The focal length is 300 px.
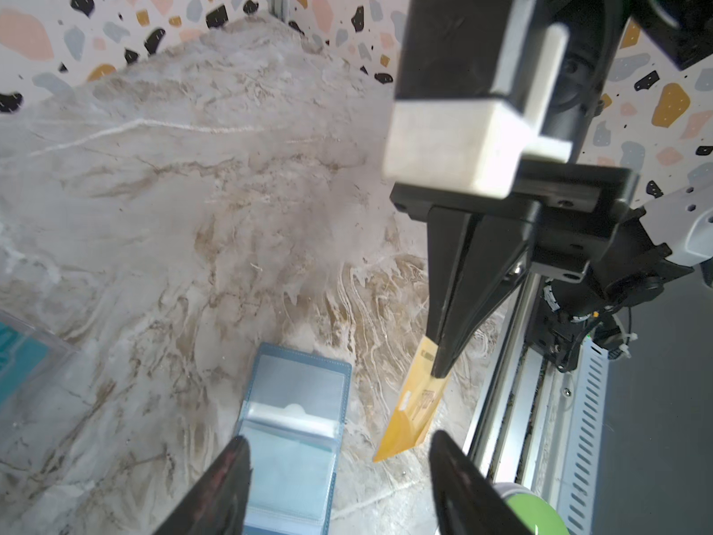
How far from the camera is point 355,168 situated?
503mm

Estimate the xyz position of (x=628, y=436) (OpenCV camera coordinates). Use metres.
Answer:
(0.340, 0.198, 0.390)

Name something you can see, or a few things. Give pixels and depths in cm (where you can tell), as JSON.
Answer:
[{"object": "open card holder", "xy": [301, 393], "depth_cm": 30.1}, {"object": "clear rack", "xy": [55, 344]}]

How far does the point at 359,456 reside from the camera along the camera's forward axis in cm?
30.0

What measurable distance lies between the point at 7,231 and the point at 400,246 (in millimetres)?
469

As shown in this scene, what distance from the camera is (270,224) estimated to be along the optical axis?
0.406 m

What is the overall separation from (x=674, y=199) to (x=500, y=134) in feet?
1.245

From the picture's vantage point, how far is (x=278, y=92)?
0.551m

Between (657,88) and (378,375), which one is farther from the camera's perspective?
(657,88)

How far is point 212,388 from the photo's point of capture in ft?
0.963

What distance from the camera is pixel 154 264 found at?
1.111 ft

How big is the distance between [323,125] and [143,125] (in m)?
0.277

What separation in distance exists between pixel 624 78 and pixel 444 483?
0.711 m

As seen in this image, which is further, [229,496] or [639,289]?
[639,289]

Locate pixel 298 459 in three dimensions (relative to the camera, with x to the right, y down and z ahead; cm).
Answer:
(-5.5, 16.8, 27.2)

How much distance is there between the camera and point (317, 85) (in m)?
0.590

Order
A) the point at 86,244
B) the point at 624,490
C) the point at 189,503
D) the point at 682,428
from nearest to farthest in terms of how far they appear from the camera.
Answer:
the point at 189,503 → the point at 86,244 → the point at 624,490 → the point at 682,428

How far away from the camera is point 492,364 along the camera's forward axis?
0.392m
